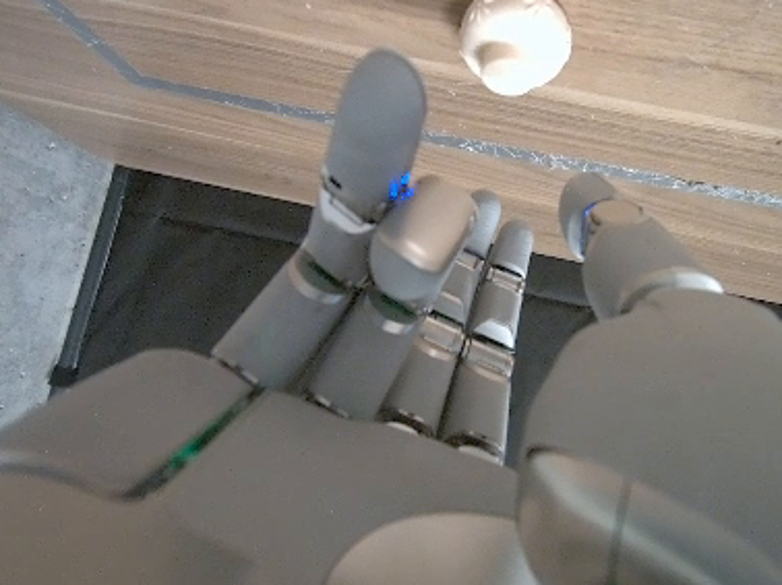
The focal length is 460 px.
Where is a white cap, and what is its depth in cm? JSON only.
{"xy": [514, 23], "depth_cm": 19.2}
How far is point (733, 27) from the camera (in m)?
0.188
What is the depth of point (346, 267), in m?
0.102
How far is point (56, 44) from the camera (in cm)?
32.8
